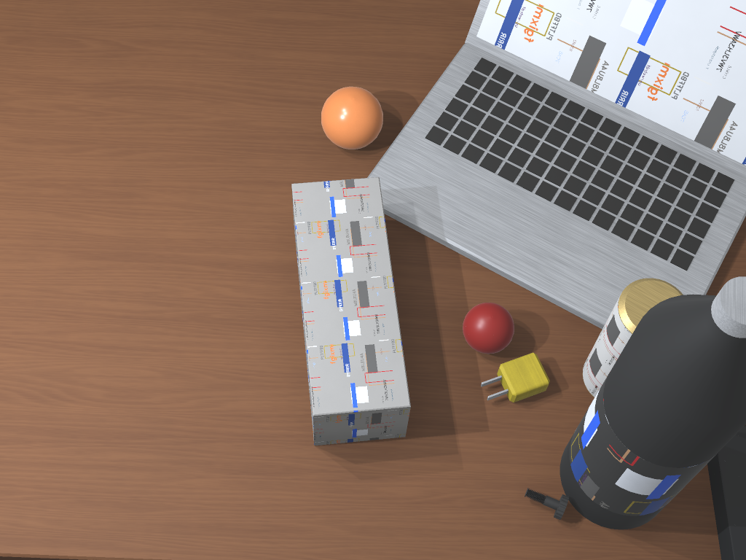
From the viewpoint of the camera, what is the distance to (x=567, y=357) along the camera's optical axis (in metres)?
0.91

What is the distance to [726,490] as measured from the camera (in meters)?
0.83

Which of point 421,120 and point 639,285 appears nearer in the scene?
point 639,285

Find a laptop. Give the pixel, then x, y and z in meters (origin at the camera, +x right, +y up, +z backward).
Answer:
(583, 146), at (0.194, 0.123, -0.994)

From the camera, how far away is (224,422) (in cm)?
87.1

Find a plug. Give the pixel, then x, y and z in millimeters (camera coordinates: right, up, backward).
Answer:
(520, 378), at (120, -81, -877)

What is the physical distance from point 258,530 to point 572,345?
0.30m

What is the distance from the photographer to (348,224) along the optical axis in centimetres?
88.1

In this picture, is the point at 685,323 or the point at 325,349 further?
the point at 325,349

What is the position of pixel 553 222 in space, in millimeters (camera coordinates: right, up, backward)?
(160, 51, -956)

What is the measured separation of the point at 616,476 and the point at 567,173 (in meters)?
0.33

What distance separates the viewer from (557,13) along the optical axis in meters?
1.00

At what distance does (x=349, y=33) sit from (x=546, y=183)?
0.26 meters

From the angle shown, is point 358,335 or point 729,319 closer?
point 729,319

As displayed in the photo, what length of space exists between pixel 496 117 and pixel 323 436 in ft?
1.17

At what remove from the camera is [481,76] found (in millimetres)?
1028

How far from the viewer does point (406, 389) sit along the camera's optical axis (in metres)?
0.82

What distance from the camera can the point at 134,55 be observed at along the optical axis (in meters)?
1.04

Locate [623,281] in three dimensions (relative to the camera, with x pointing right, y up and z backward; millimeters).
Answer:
(217, -2, -931)
